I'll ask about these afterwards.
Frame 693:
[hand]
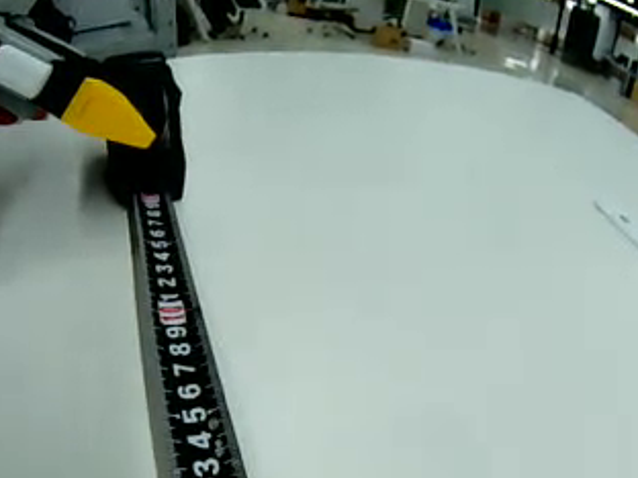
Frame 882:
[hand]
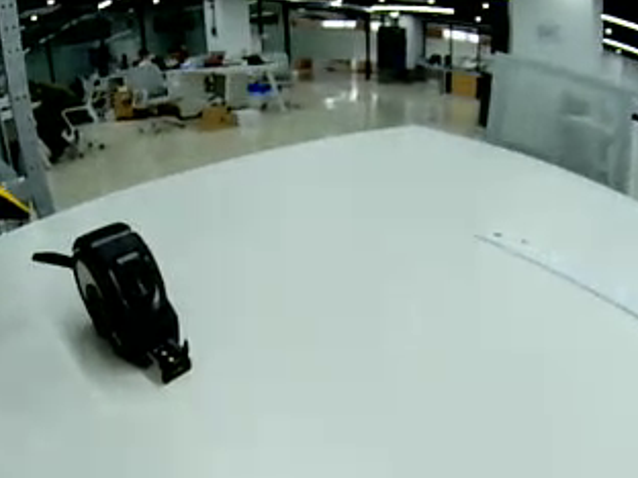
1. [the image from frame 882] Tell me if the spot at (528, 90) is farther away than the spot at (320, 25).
no
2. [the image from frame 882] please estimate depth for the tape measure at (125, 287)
26.7 centimeters
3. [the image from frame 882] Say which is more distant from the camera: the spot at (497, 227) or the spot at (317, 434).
the spot at (497, 227)
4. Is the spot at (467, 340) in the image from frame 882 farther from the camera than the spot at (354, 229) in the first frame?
yes
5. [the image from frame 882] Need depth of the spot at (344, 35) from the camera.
591.7 centimeters
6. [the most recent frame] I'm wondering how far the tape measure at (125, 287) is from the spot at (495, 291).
31.0 centimeters
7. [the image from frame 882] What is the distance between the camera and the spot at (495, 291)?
37.3 centimeters
